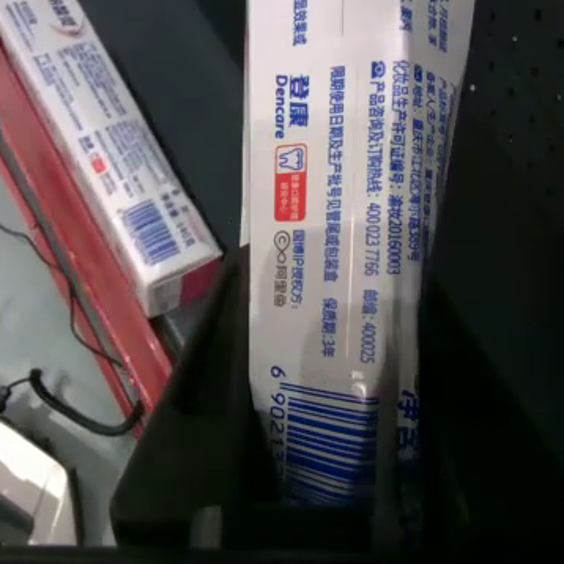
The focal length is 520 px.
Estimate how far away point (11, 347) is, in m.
1.162
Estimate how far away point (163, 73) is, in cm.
37.2
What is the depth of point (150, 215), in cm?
25.7
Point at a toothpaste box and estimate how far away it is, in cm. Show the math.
Location: (147, 216)
Endpoints: (68, 160), (143, 120)
Apparent span = sqrt((143 - 68)**2 + (160 - 120)**2) = 85 px
True span ~ 4.4 cm
Distance from the camera = focal length * true span / apparent span = 520 * 4.4 / 85 = 26.9 cm
